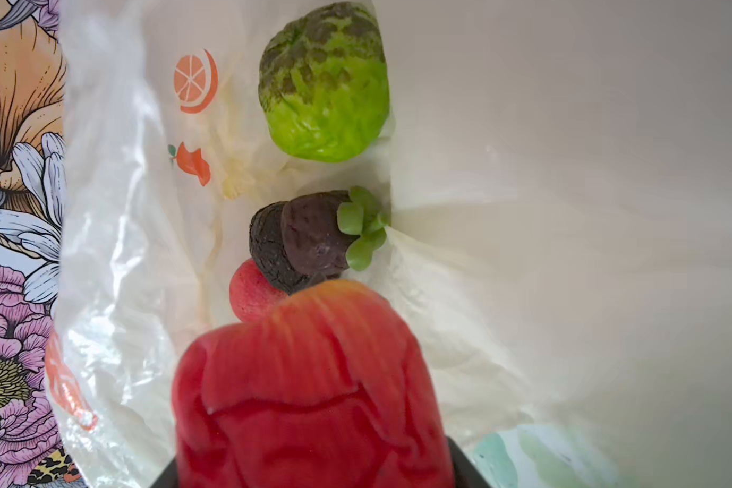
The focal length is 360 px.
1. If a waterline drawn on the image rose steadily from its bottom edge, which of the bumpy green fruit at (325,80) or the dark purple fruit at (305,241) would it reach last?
The bumpy green fruit.
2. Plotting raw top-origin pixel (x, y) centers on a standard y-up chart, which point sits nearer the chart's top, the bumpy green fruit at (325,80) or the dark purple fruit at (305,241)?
The dark purple fruit.
